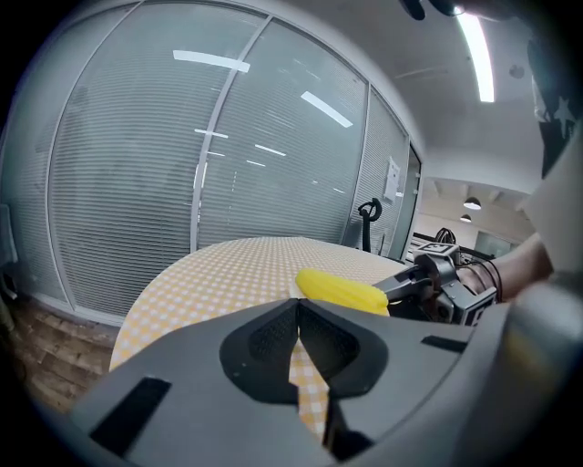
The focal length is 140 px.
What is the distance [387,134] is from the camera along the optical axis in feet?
3.74

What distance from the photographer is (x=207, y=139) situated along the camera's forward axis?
51.2 centimetres

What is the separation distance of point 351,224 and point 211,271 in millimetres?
1116

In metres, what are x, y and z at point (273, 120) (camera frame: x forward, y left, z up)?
(0.636, 0.107, 0.625)

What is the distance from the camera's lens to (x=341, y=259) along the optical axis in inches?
21.58

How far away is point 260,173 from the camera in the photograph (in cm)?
69.1

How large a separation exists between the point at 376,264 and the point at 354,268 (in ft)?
0.55

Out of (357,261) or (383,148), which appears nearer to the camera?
(357,261)

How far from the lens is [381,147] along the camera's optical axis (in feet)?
3.68

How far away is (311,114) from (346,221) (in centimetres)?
84.0

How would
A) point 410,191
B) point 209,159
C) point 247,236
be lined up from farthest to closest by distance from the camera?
point 410,191, point 247,236, point 209,159

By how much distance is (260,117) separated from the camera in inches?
23.59

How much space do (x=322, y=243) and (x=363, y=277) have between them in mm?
387

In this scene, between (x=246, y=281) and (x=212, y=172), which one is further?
(x=212, y=172)

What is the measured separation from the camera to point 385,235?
5.064 ft

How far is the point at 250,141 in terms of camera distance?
0.62m

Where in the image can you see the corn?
[339,290]

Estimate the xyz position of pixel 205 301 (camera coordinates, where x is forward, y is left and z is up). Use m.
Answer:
(0.188, 0.142, -0.111)
